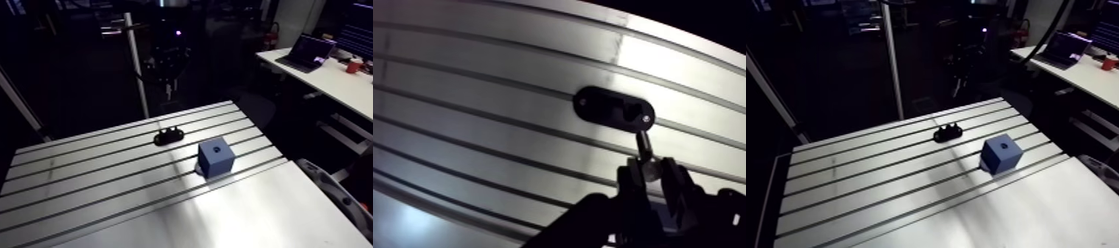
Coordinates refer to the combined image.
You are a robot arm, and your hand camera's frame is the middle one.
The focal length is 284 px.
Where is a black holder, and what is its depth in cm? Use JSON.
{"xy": [614, 109], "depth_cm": 34.5}
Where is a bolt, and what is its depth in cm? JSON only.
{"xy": [643, 150], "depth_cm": 19.2}
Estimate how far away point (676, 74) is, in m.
0.346
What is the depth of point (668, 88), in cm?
35.2
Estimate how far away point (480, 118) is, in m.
0.359
